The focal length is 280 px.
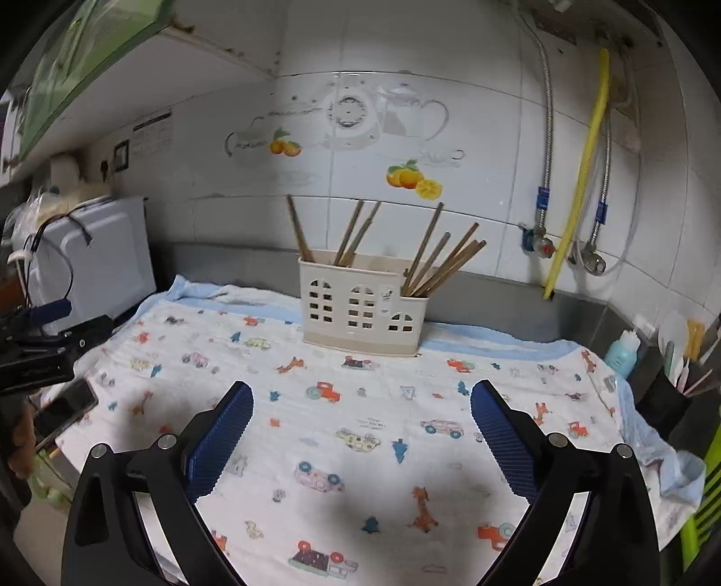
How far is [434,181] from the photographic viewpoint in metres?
0.433

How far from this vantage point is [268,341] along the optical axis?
0.443m

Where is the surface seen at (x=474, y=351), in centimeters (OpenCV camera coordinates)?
(20.4, 7.9, 45.9)

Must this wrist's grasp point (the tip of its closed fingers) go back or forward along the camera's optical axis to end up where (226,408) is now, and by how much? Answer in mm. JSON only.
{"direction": "back", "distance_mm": 43}

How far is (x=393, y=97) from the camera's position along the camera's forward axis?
1.226ft

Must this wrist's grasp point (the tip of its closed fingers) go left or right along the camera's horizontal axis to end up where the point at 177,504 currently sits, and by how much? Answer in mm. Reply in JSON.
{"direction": "left", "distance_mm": 44}

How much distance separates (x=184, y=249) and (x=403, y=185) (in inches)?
19.61

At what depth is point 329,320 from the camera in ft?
1.395

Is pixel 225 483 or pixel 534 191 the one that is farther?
pixel 534 191

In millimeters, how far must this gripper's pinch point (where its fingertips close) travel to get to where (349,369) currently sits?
276

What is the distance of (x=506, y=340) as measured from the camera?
0.493 m

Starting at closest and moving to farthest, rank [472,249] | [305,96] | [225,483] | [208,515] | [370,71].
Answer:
[208,515] → [225,483] → [472,249] → [370,71] → [305,96]

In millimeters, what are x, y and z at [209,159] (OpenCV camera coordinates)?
(-319, -312, 465)

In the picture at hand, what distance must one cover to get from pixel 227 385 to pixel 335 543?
0.252m

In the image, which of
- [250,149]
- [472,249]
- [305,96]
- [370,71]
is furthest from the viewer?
[250,149]

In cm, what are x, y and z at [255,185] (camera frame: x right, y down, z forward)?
(-20.5, -23.8, 48.3)

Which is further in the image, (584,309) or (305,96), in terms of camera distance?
(584,309)

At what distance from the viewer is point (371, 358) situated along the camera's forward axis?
1.406 ft

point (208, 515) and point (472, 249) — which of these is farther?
point (472, 249)

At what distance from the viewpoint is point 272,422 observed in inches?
11.85

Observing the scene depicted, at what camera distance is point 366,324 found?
16.36 inches

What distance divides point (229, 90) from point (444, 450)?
71.7 cm

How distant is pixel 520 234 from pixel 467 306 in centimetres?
17.5

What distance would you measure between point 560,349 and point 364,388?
15.88 inches

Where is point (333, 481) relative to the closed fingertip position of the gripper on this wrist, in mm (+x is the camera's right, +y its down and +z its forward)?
(-27, 141, 112)

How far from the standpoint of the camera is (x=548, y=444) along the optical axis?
0.061 meters

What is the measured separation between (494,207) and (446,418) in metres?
0.363
